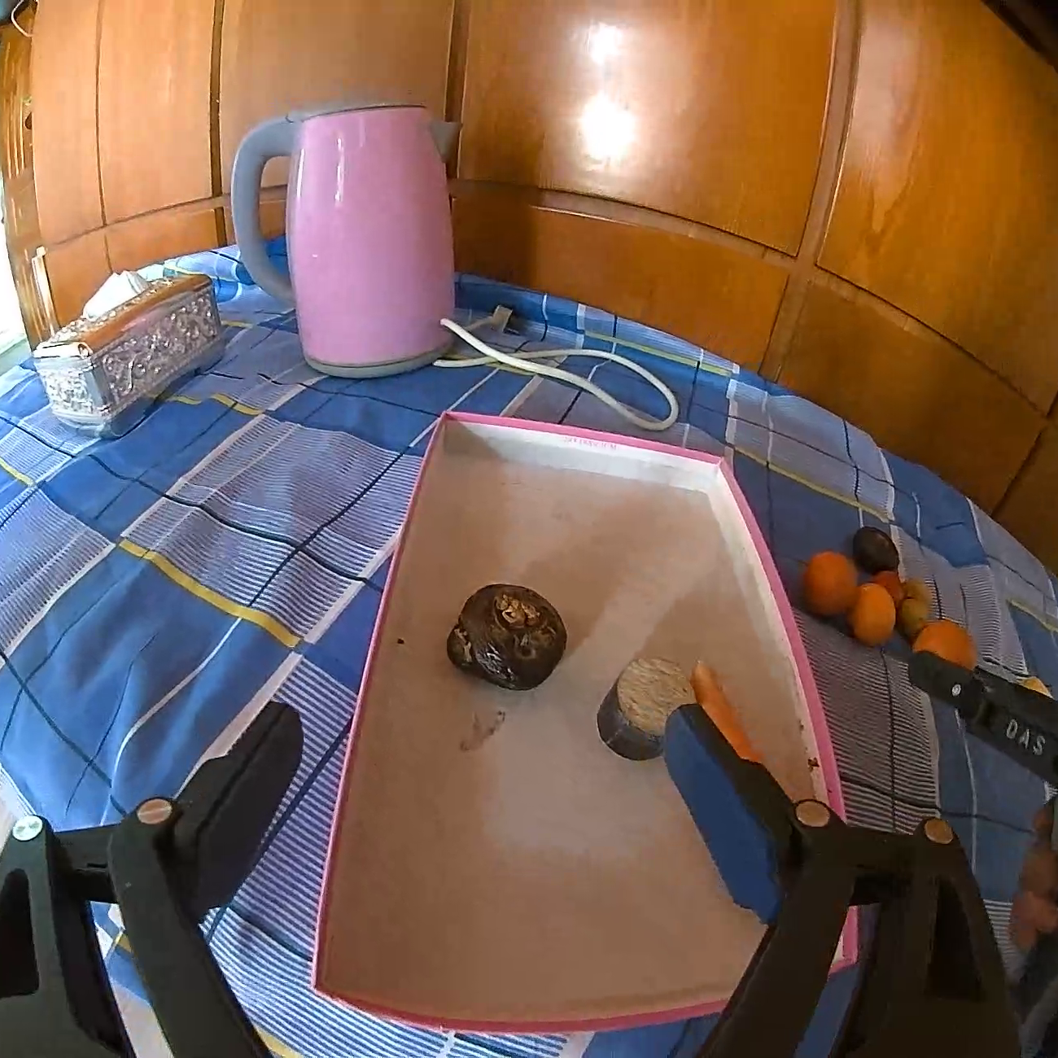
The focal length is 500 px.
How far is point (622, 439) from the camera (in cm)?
30.2
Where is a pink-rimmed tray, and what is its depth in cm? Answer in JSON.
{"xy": [421, 522], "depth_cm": 25.1}
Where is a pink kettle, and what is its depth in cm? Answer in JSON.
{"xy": [369, 245], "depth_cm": 32.3}
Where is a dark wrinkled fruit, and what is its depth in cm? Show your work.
Location: (507, 625)
Edge pixels: (460, 612), (560, 661)
Size in pixels = √((560 - 460)² + (661 - 612)²) = 111 px
True size ≈ 4.6 cm
Distance from the camera = focal length × true size / size in pixels = 500 × 4.6 / 111 = 20.7 cm
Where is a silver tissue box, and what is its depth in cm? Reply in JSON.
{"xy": [128, 351], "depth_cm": 32.0}
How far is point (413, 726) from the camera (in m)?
0.19
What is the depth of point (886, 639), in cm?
23.3
